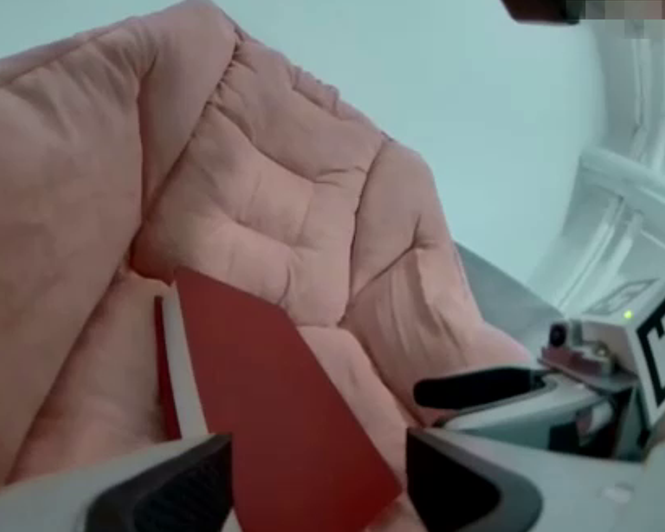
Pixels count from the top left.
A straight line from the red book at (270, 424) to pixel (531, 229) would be 175.3 centimetres long.
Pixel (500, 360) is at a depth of 24.8 centimetres.
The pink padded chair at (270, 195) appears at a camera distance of 40.1 centimetres.
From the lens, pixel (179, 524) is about 4.2 centimetres away.
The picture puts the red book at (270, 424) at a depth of 14.1 centimetres.
